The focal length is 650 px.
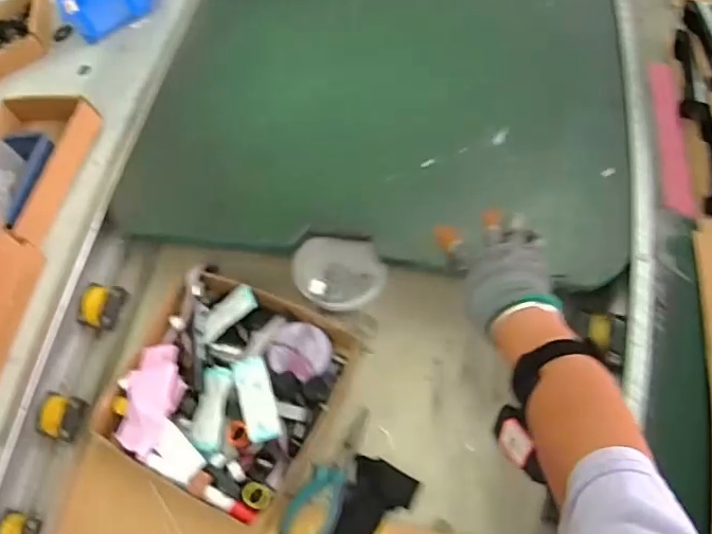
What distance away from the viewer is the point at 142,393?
66.6 cm

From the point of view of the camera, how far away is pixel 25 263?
69.0 centimetres

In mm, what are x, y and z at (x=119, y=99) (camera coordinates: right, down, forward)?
(-324, -249, 868)

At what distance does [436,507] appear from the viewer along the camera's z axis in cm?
59.9

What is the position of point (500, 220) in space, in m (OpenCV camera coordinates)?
(0.140, -0.046, 0.617)

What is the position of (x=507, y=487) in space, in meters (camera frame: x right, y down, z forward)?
(0.157, 0.207, 0.605)

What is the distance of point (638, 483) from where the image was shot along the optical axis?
31.0 centimetres

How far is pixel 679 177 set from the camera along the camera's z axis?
0.650m

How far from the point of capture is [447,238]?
628mm

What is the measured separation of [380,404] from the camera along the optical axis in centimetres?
65.8

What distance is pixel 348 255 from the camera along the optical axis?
2.466ft

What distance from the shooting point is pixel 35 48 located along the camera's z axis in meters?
0.946
